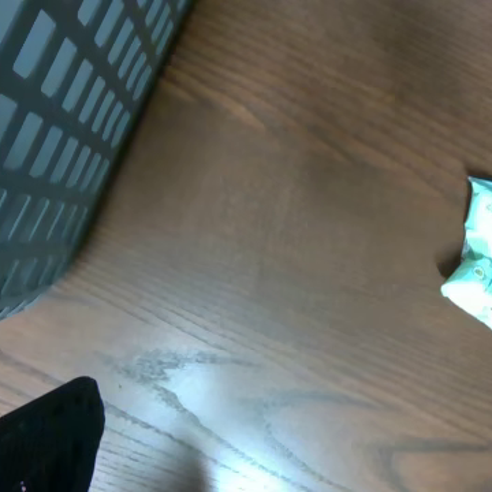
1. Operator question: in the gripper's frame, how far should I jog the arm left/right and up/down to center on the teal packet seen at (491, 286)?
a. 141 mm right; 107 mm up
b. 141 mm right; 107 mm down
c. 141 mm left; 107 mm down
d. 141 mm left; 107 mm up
b
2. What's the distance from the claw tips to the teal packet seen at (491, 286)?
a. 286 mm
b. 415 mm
a
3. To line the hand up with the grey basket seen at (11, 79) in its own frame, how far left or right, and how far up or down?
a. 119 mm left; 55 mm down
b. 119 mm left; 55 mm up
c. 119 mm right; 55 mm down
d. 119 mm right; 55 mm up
b
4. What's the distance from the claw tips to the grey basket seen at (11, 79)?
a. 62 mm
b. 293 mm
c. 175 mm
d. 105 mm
c
